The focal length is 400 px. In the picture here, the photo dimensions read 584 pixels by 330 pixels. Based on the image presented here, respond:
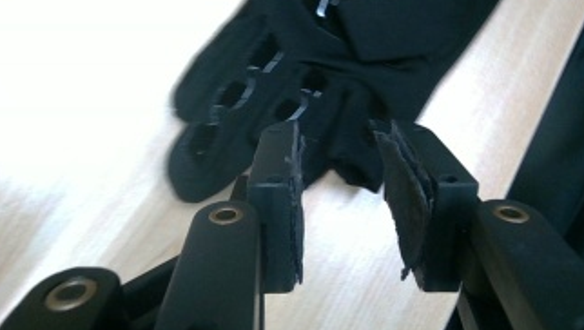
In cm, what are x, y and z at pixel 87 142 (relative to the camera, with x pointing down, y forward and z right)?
(-1.0, 17.2, -8.6)

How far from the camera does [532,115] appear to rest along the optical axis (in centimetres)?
20.4

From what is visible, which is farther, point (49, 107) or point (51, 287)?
point (49, 107)

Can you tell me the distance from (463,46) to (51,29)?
19.0cm

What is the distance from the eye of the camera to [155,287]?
0.073m

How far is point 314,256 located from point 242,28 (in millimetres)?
107

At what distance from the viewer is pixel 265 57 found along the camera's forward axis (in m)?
0.173

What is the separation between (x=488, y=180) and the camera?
0.195 metres

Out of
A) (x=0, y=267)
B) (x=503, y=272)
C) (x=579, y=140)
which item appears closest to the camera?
(x=503, y=272)

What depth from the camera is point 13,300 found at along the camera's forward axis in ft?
0.526

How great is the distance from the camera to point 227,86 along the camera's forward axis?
17.0 cm

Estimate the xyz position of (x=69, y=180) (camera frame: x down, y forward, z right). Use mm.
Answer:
(6, 169, -92)

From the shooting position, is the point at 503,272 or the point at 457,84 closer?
the point at 503,272

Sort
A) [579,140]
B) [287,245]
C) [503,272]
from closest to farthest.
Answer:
[503,272], [287,245], [579,140]

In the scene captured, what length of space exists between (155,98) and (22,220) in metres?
0.071

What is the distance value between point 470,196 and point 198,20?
0.153m

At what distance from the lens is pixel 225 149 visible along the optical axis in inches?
6.56

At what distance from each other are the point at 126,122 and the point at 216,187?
0.050 metres

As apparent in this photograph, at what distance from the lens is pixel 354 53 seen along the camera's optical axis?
0.588ft

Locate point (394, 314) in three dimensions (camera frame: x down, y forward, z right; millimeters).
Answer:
(69, 179, 48)

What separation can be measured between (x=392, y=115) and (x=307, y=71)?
1.74 inches

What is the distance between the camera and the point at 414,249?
89mm
